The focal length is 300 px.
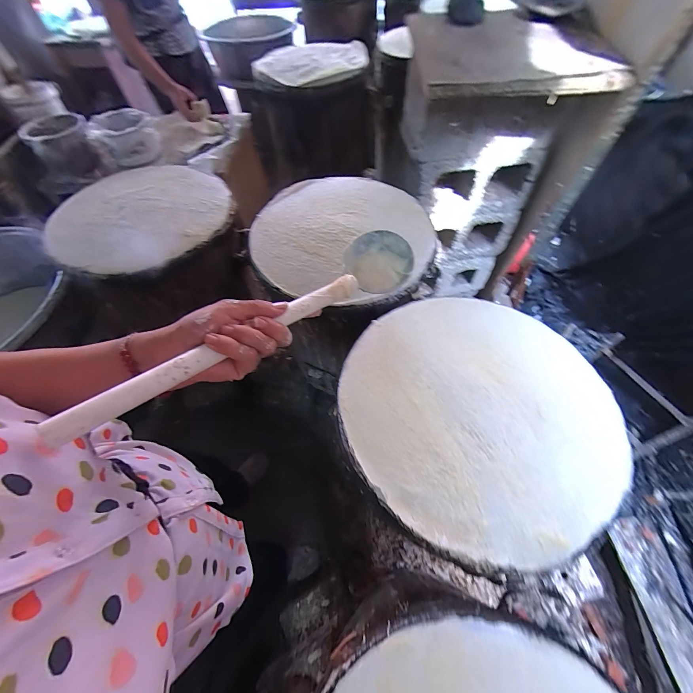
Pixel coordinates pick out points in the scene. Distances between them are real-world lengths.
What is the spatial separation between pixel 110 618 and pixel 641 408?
5.272 feet

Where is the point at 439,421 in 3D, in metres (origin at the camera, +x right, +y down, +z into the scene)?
(0.126, 0.100, 0.405)

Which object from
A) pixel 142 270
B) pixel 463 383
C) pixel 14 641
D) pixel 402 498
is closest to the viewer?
pixel 14 641

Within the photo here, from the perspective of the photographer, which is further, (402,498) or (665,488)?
(665,488)

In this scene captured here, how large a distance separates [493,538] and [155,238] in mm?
749

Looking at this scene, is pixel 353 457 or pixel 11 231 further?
pixel 11 231

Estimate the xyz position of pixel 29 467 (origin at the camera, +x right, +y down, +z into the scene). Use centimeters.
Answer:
(-20.6, 7.9, 19.5)

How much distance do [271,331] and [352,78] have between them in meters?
1.095

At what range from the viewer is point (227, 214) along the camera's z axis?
683mm

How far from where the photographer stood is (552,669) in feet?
0.951

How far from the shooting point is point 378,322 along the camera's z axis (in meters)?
0.517

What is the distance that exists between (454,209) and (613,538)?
123.3 cm

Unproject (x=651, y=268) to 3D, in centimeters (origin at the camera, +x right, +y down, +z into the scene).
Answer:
(118.4, -30.2, 116.8)

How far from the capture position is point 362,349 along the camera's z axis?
486 millimetres

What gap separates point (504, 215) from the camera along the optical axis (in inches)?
40.34

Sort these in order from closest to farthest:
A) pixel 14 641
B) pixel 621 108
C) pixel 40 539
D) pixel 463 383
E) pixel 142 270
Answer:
pixel 14 641
pixel 40 539
pixel 463 383
pixel 142 270
pixel 621 108

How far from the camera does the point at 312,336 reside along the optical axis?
683 millimetres

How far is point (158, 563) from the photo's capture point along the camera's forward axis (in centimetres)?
25.1

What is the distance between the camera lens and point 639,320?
111.1cm

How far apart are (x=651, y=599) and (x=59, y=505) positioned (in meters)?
1.506

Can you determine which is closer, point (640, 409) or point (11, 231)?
point (11, 231)

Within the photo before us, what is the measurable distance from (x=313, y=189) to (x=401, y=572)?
933 millimetres

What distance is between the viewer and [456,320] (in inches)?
19.64
